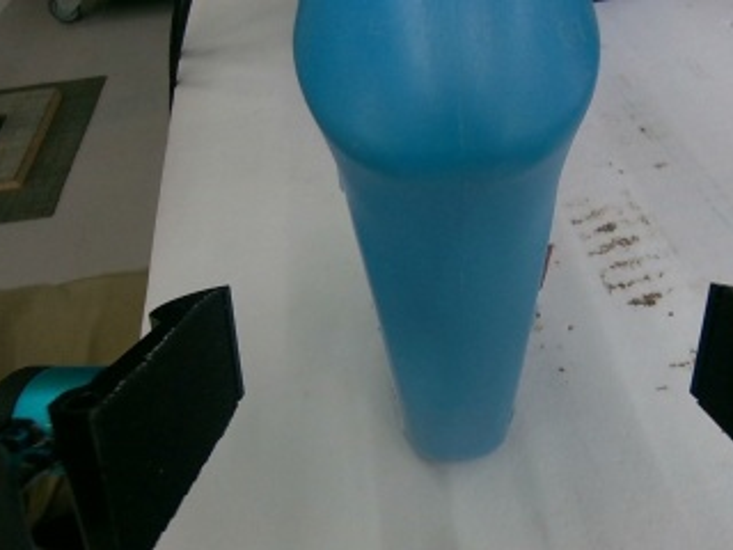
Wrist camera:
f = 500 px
Between pixel (612,454) and pixel (381,379), the one that lies farther from the camera is pixel (381,379).
From the viewpoint of this photo, pixel (3,321) is 39.7 centimetres away.
Pixel (353,512) sits 18.7 centimetres from the camera.
